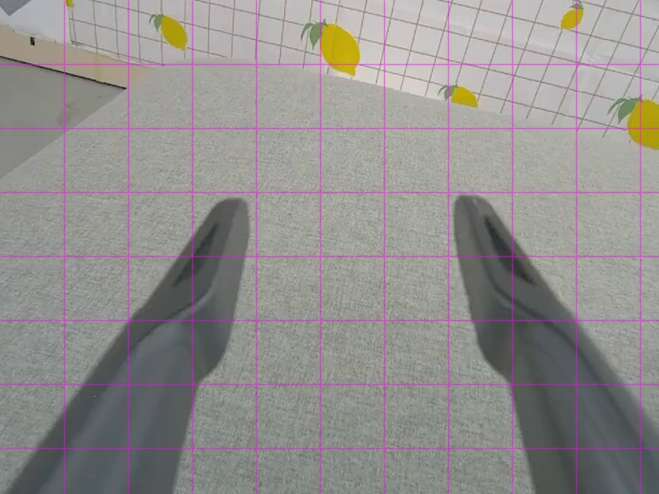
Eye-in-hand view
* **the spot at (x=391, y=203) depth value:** 33 cm.
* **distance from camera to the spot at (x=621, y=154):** 44 cm.
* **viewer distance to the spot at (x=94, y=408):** 7 cm.
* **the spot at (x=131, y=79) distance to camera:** 108 cm.
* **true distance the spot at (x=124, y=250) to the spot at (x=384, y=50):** 78 cm.
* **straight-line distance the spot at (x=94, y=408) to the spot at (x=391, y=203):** 27 cm.
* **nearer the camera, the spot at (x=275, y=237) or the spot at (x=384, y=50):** The spot at (x=275, y=237).
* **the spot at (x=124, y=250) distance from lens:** 28 cm.
